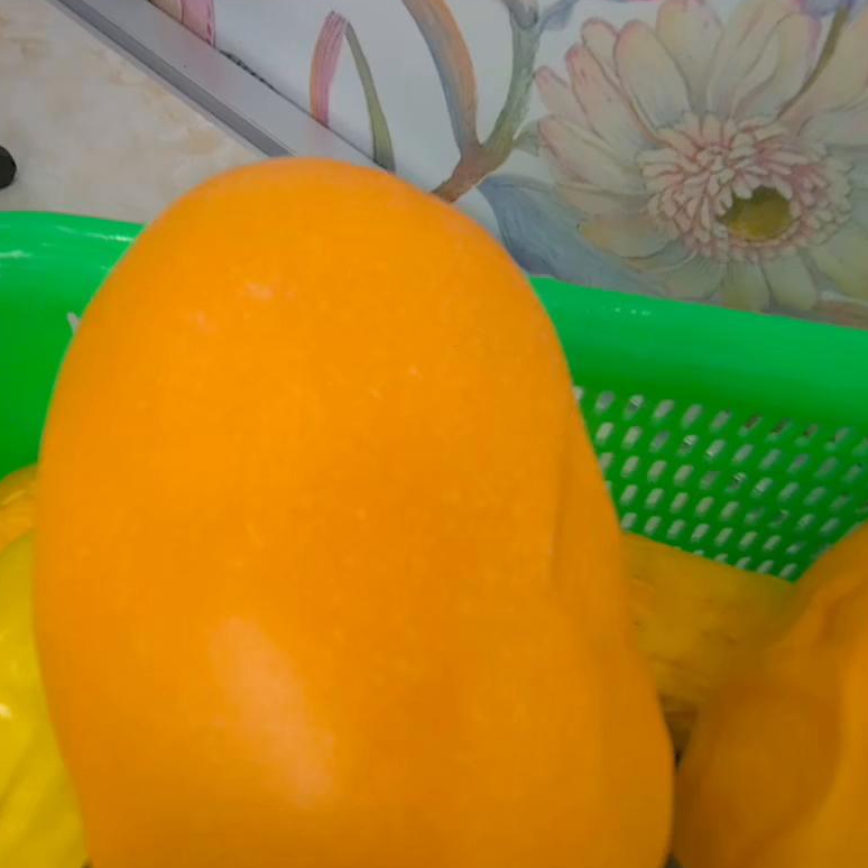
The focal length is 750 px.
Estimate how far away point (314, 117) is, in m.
0.34
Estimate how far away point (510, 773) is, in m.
0.06
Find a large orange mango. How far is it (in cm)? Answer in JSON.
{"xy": [362, 733], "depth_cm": 6.1}
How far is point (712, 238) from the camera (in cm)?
25.2
